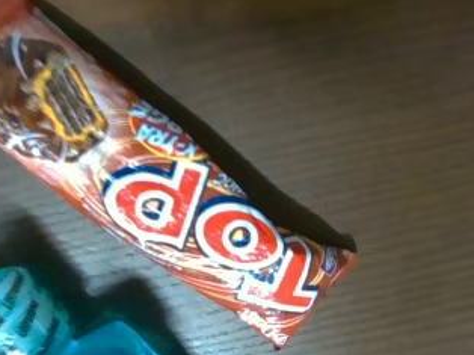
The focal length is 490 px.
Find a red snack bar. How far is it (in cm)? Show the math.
Location: (3, 68)
Opposite edges: (88, 216), (160, 112)
Span in pixels = sqrt((160 - 88)^2 + (216 - 112)^2) = 126 px
Real span: about 4.5 cm
Depth = focal length * real span / span in pixels = 490 * 4.5 / 126 = 17.5 cm
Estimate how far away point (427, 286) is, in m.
0.220
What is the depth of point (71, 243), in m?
0.196
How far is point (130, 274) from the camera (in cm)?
20.2
